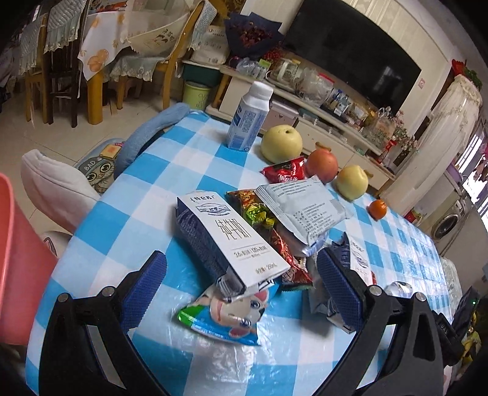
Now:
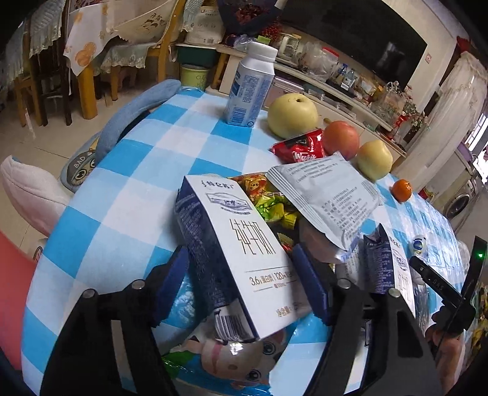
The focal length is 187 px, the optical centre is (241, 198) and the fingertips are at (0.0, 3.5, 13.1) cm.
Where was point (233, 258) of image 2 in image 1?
[221, 243]
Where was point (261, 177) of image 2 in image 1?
[251, 192]
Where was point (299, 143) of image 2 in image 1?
[284, 167]
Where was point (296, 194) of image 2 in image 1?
[275, 205]
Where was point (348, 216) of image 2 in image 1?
[313, 223]
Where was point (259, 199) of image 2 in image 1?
[249, 207]
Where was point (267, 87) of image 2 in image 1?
[262, 120]
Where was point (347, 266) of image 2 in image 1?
[314, 260]
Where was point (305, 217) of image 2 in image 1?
[280, 221]
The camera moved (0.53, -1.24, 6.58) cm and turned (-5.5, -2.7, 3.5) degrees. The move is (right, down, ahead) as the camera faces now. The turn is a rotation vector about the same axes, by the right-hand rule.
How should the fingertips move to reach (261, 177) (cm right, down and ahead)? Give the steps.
Match in image 1: (251, 192)
Lens distortion: small
Without the rotation = (251, 192) rotated by (5.5, 2.7, -3.5) degrees = (259, 173)
Disparity in y = 173 - 177 = -4 px, too small to triangulate
Estimated depth: about 17.3 cm
Right of the camera = (x - centre x) * depth / focal length = (261 - 241) * 17.3 / 187 = 1.9 cm
Down from the camera = (y - centre y) * depth / focal length = (177 - 198) * 17.3 / 187 = -1.9 cm
Offset = (right, down, depth) - fingertips = (1.9, -1.9, 17.3) - (0.0, 3.5, 13.1) = (1.9, -5.4, 4.2) cm
Is that point where the fingertips would close? no
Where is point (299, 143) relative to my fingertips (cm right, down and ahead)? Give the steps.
Match in image 1: (284, 167)
Lens distortion: small
Without the rotation = (284, 167) rotated by (5.5, 2.7, -3.5) degrees = (292, 145)
Disparity in x = 292 - 299 = -7 px, too small to triangulate
Estimated depth: about 23.7 cm
Right of the camera: about 8.0 cm
Down from the camera: about -7.5 cm
Offset = (right, down, depth) - fingertips = (8.0, -7.5, 23.7) - (0.0, 3.5, 13.1) = (8.0, -11.0, 10.6) cm
Is that point where the fingertips would close? no
